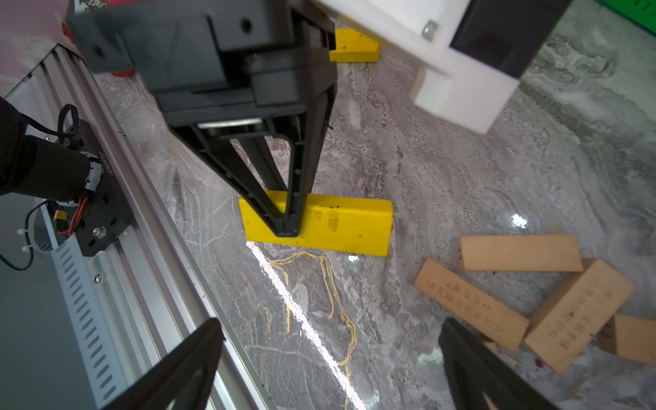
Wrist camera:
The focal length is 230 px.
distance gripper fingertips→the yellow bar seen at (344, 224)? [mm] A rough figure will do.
Around 54 mm.

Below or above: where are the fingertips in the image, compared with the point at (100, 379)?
Above.

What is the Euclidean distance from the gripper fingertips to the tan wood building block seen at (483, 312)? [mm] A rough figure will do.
Around 135 mm.

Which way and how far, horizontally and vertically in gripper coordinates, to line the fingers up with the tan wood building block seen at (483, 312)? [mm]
112 mm right / 54 mm down.

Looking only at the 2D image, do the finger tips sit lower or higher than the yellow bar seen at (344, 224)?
Lower.

